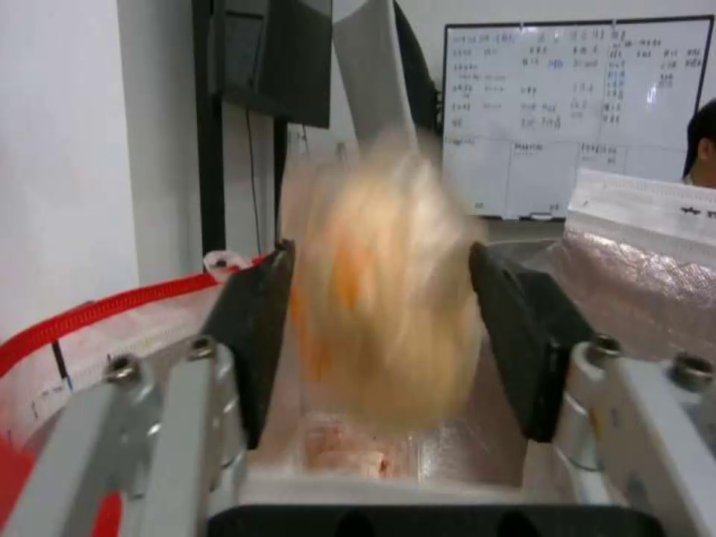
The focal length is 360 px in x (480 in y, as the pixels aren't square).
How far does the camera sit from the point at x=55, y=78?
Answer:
676 millimetres
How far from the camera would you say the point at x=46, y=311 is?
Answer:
766 millimetres
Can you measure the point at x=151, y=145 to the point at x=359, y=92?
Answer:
1132 millimetres
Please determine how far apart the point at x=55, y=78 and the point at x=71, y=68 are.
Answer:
38 millimetres
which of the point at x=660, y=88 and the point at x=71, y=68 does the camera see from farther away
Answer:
the point at x=660, y=88
